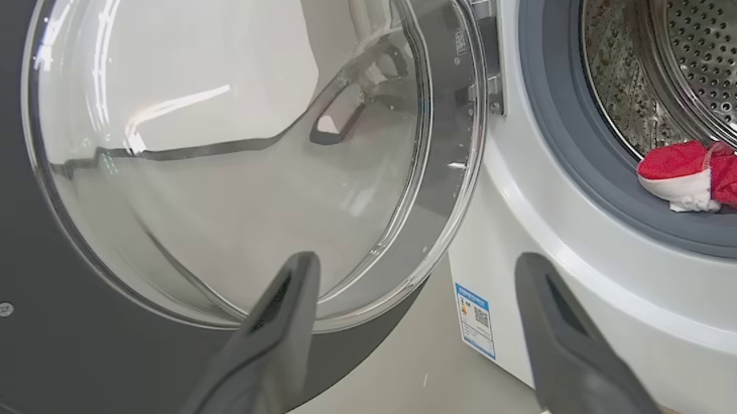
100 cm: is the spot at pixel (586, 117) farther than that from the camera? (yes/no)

no

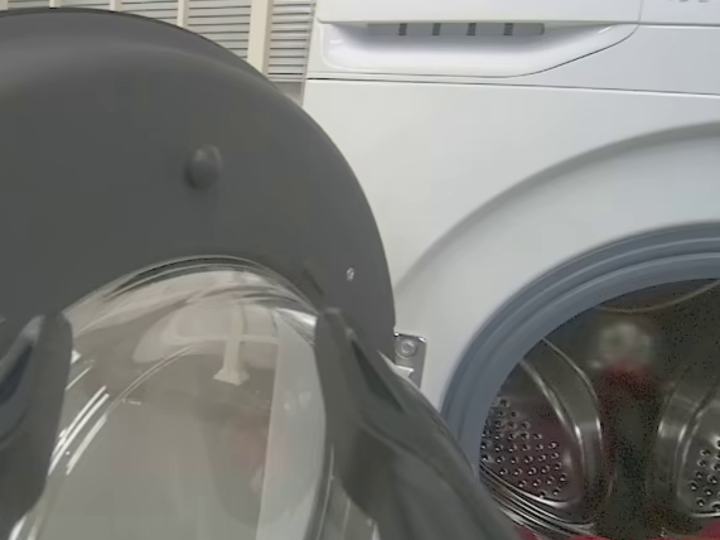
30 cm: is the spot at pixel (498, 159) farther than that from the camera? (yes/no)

yes

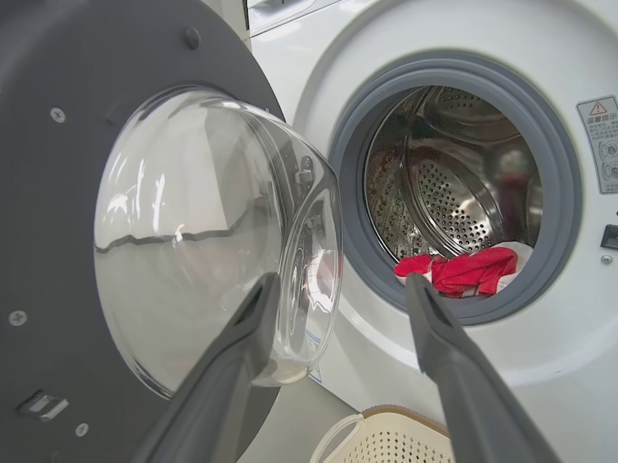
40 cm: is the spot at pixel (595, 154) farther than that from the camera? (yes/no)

no

